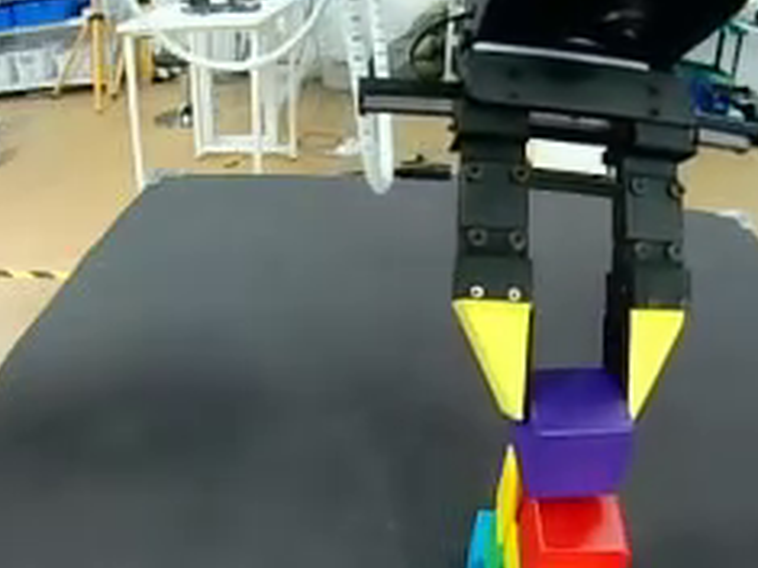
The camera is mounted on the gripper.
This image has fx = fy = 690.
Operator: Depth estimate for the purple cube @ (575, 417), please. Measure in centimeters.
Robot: 19.8 centimeters
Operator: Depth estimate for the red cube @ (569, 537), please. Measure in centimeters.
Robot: 20.4 centimeters
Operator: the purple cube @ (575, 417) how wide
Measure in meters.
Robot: 0.034 meters
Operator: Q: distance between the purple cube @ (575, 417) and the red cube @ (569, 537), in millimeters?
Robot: 38 millimeters
